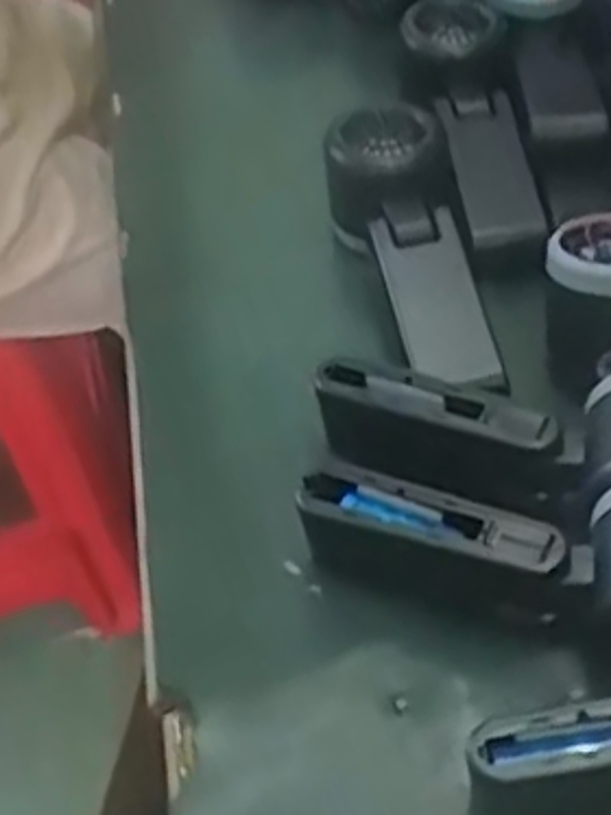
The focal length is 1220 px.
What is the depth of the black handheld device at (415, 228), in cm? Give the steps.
Endpoints: (377, 105), (448, 381)
Physical size ≈ 12.9 cm
Size in the image = √((448 − 377)² + (381 − 105)²) = 285 px
Depth = focal length × physical size ÷ size in the image = 1220 × 12.9 ÷ 285 = 55.2 cm
